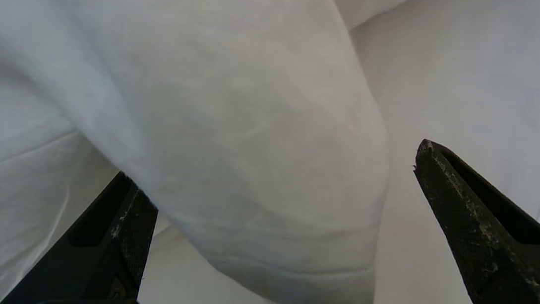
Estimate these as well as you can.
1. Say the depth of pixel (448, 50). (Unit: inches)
8.2
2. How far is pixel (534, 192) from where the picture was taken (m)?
0.168
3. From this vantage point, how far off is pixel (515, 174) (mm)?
173
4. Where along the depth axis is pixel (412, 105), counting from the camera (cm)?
20.4
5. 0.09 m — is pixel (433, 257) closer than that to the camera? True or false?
False
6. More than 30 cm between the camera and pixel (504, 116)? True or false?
False
